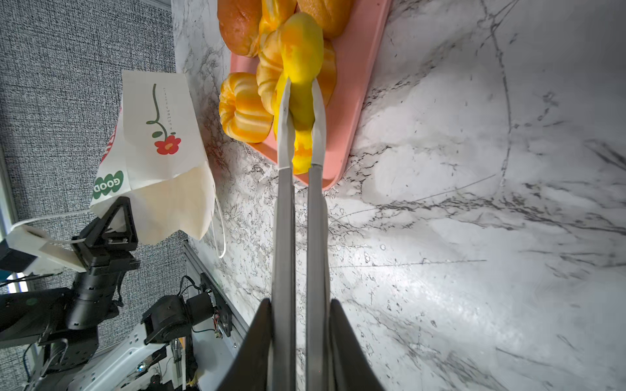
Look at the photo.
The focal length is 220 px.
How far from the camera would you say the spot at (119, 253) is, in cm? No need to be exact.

Around 35 centimeters

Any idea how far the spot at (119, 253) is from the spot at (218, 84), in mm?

Around 331 millimeters

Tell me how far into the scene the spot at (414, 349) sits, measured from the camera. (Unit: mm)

Around 192 millimeters

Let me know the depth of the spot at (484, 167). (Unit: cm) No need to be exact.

Around 14 centimeters

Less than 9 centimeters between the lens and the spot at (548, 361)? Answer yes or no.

No

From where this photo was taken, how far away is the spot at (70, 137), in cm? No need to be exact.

Around 59 centimeters

